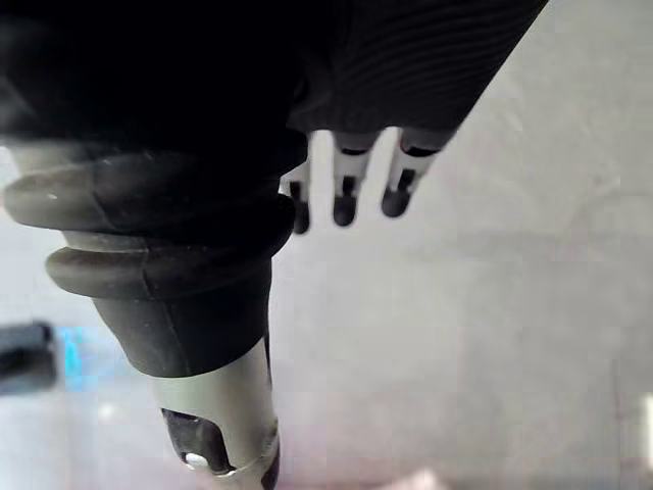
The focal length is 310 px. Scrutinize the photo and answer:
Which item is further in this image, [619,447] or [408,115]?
[619,447]

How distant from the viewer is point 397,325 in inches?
13.21

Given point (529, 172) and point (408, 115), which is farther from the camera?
point (529, 172)

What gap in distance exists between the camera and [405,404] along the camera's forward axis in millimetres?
333

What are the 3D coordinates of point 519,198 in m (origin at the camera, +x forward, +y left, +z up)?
(0.356, -0.236, 0.068)

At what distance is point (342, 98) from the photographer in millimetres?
69

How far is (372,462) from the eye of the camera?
1.067ft

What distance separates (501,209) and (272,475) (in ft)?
1.168

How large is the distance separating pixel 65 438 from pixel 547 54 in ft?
2.244

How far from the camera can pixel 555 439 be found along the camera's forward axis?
0.349m

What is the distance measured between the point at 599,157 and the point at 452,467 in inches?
15.92

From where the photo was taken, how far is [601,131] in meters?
0.371

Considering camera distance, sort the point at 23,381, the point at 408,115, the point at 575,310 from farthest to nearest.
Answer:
the point at 575,310
the point at 23,381
the point at 408,115

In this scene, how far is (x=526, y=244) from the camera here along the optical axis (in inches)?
13.95

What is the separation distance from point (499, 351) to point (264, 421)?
33.8 cm

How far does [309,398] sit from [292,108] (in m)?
0.318

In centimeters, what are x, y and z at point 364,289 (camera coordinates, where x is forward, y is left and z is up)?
(33.4, -5.2, -3.5)

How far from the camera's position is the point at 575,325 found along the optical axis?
0.356 metres

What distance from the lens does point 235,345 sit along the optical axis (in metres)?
0.075

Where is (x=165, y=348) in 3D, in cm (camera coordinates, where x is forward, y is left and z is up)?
(6.9, 3.4, -2.1)

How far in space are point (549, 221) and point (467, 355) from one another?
18.6 centimetres

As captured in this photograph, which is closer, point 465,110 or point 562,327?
point 465,110

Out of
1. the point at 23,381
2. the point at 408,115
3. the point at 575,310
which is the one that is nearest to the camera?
the point at 408,115
